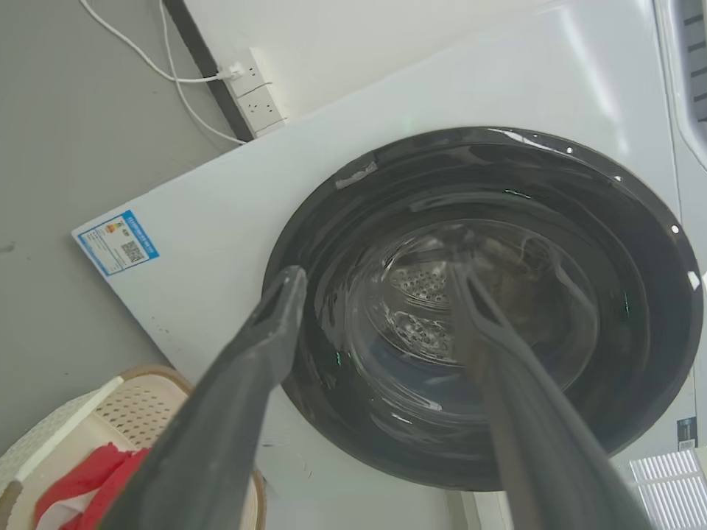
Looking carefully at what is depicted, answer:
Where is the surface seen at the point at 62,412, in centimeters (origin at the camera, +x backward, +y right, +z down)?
(-38.7, -30.0, 15.3)

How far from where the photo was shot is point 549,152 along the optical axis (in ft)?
1.028

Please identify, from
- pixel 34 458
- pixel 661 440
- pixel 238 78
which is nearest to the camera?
pixel 34 458

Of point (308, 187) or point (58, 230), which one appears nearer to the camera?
point (308, 187)

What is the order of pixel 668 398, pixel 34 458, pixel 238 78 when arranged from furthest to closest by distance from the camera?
pixel 238 78, pixel 668 398, pixel 34 458

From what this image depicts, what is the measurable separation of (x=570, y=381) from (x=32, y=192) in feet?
2.566

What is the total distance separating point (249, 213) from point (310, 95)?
2.187 feet

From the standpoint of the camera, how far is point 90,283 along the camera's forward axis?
1.856 ft

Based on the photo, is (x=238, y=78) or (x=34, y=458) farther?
(x=238, y=78)

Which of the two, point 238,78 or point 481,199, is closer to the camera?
point 481,199

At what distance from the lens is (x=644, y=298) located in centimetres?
36.0

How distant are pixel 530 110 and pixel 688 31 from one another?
14.9 cm

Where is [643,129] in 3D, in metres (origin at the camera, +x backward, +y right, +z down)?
(-0.316, 0.280, -0.131)

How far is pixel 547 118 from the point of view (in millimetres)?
323

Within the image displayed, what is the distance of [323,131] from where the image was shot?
376mm

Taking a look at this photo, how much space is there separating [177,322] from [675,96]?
67.0 centimetres

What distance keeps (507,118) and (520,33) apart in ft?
0.238

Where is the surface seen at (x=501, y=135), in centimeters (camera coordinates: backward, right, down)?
(-31.7, 13.6, -11.9)

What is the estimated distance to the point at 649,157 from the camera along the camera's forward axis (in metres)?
0.326

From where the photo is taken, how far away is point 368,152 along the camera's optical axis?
350 mm

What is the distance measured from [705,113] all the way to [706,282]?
19.6 centimetres

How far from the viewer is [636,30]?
27.9cm

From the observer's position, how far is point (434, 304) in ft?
1.618
